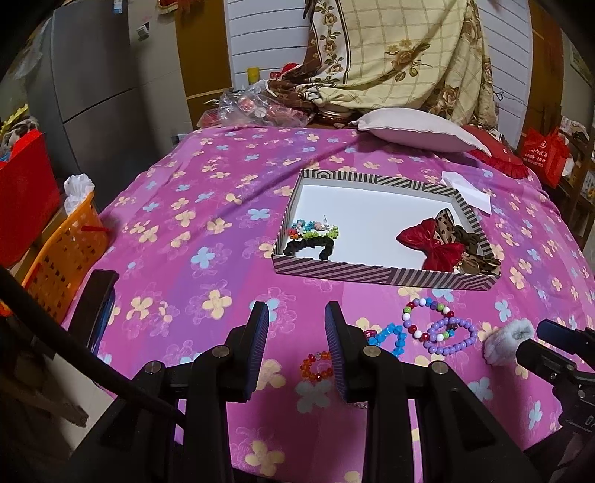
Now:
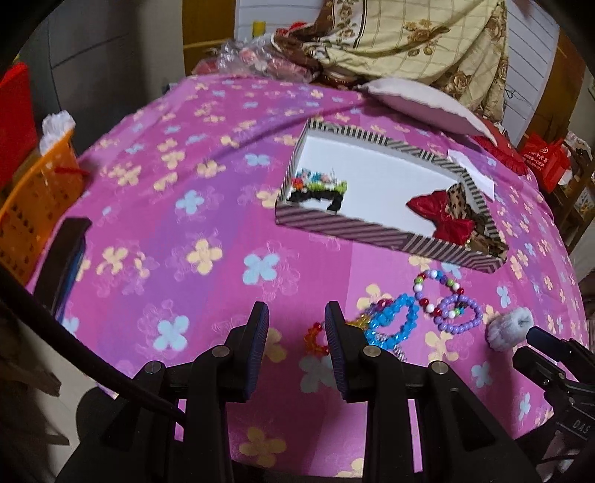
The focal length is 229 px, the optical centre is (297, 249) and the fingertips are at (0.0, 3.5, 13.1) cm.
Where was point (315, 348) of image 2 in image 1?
[309, 375]
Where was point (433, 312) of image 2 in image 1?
[421, 337]
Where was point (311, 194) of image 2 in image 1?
[305, 243]
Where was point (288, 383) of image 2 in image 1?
[286, 405]
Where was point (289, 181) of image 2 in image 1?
[284, 234]
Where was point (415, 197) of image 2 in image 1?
[404, 230]
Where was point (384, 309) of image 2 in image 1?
[368, 340]
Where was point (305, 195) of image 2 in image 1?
[300, 244]
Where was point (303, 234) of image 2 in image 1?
[299, 280]
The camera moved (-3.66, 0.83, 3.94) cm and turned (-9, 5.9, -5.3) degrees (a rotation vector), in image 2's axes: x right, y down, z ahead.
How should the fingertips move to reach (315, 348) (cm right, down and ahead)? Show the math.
Match in image 1: (309, 375)
Lens distortion: large, but it has little effect on this depth
Without the rotation = (309, 375) rotated by (9, -5.9, 5.3) degrees = (276, 331)
Parallax in x = 276 − 315 = -39 px
Pixels from centre = 276 − 297 = -21 px
Depth = (focal length × move right − pixels from centre × move ahead) / parallax = (229 × (-3.66) − (-21) × 3.94) / (-39) = (-838.14 − (-82.74)) / (-39) = -755.4 / (-39) = 19.4 cm
Right of the camera ≈ 1.6 cm
Down from the camera ≈ 9.0 cm
Offset = (right, down, depth) − fingertips = (1.6, 9.0, 19.4) − (0.0, 3.5, 13.1) = (1.6, 5.5, 6.3) cm
Would closing now pinch that exact spot? no
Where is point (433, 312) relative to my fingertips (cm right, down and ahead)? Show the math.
Match in image 1: (421, 337)
Lens distortion: too large to triangulate
Estimated depth ≈ 20.7 cm
Right of the camera ≈ 14.5 cm
Down from the camera ≈ 6.7 cm
Offset = (right, down, depth) − fingertips = (14.5, 6.7, 20.7) − (0.0, 3.5, 13.1) = (14.5, 3.2, 7.6) cm
Would closing now pinch that exact spot? no
